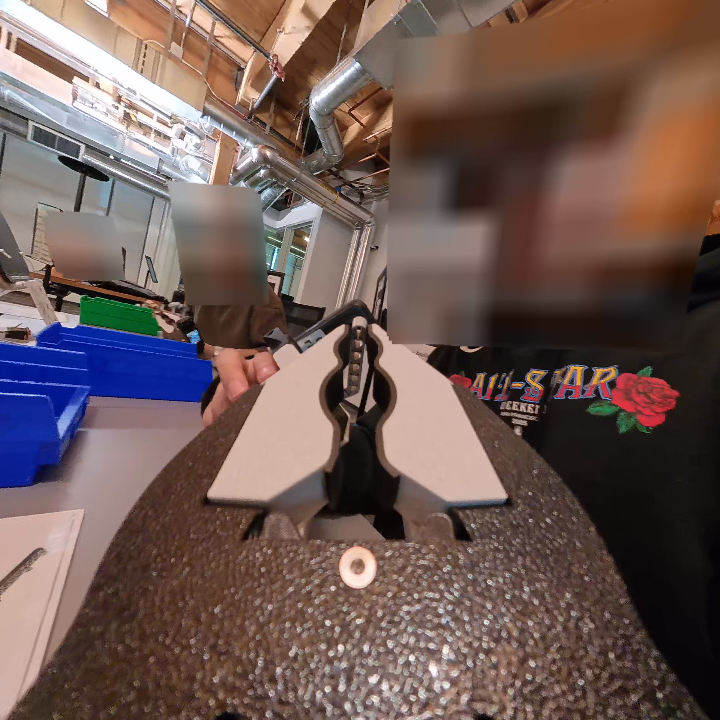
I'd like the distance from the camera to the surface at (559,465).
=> Depth: 11.8 in.
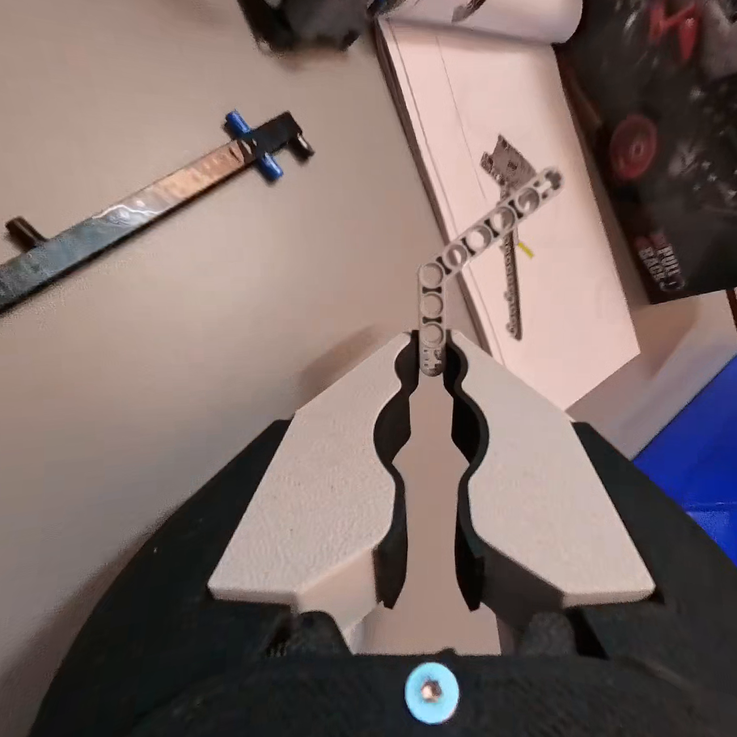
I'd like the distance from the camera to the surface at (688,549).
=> Depth: 2.5 in.
